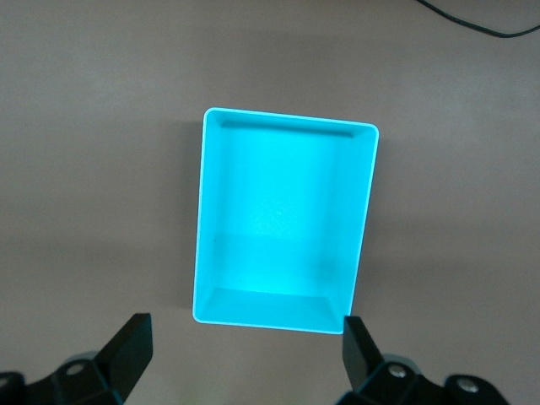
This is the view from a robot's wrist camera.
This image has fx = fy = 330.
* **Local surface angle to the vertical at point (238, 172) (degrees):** 89 deg
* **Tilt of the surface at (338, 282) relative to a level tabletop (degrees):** 85 deg
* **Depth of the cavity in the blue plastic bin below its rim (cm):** 9.4 cm
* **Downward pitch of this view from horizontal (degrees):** 80 deg
